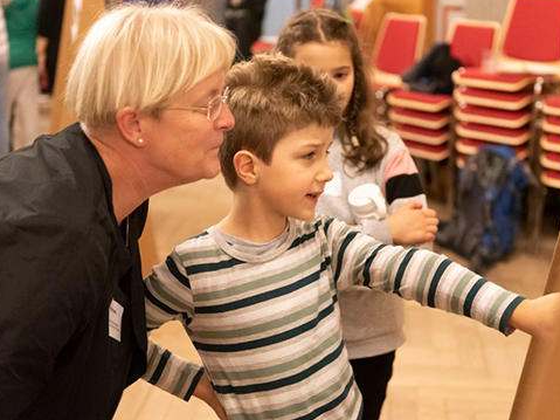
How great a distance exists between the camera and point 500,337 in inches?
145

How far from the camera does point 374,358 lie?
1.96m

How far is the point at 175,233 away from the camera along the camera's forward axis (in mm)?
4955

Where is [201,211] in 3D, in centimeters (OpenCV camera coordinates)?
(-51, 1, 540)

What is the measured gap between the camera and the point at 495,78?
4.52 m

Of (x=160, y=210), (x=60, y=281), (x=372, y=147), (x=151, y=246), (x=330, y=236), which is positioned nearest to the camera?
(x=60, y=281)

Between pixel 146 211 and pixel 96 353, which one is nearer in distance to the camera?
pixel 96 353

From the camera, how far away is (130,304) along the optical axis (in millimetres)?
1397

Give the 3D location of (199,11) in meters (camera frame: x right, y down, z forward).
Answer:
(-0.14, -0.35, 1.46)

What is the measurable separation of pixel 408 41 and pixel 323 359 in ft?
15.0

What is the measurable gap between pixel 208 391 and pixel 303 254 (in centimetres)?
33

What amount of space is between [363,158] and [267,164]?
0.48m

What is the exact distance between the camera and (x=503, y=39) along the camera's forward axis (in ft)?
17.5

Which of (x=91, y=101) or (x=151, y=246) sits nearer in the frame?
(x=91, y=101)

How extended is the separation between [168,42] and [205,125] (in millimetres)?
143

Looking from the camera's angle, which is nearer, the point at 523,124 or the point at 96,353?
the point at 96,353

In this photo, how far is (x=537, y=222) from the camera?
4.48 meters

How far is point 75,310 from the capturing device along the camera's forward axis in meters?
1.22

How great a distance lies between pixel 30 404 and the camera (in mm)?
1316

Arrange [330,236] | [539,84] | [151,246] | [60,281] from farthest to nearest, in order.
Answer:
[539,84] > [151,246] > [330,236] > [60,281]

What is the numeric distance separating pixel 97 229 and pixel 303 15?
40.8 inches

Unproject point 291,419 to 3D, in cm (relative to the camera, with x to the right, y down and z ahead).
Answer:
(2, 37, 147)

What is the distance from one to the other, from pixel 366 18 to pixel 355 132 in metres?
4.33
